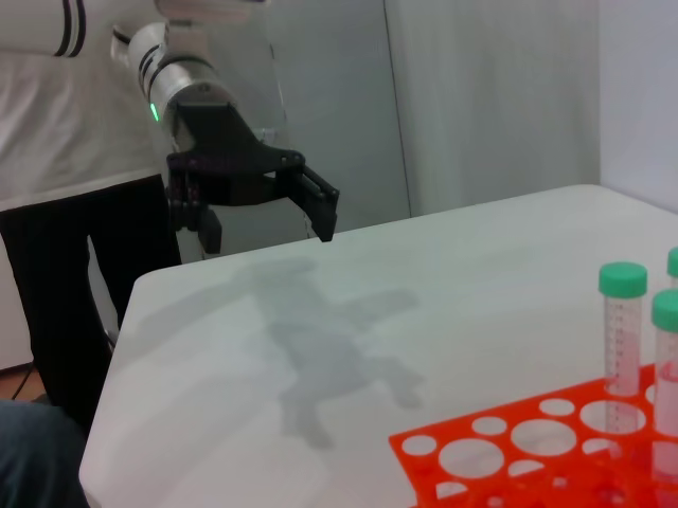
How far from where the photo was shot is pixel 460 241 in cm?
72.7

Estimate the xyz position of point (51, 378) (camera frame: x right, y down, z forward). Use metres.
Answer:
(-0.553, 0.231, 1.216)

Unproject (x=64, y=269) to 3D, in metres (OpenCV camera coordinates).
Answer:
(-0.498, 0.024, 1.142)

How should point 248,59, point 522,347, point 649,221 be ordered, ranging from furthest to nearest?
point 248,59 > point 649,221 > point 522,347

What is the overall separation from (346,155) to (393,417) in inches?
56.56

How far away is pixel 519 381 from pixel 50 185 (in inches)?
35.09

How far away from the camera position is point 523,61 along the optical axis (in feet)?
3.449

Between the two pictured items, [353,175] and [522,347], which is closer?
[522,347]

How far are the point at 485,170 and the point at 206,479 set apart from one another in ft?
3.318

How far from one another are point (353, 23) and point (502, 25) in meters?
0.668

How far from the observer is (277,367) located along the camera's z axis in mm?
517

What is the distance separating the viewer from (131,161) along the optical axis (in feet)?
3.716

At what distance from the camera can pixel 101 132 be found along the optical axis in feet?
3.549

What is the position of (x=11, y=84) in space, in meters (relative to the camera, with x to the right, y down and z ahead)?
(-0.515, -0.264, 0.996)

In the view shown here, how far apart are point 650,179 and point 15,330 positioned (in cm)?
170.6

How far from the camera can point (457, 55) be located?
1.288 metres

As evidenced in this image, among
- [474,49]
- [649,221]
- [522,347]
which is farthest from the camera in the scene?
[474,49]

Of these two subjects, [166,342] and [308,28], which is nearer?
[166,342]

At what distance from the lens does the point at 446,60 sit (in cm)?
134.8

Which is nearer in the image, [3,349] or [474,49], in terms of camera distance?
[474,49]

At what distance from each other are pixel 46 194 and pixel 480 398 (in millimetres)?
883

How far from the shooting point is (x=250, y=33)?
5.395 ft

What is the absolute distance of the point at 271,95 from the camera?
5.624 ft
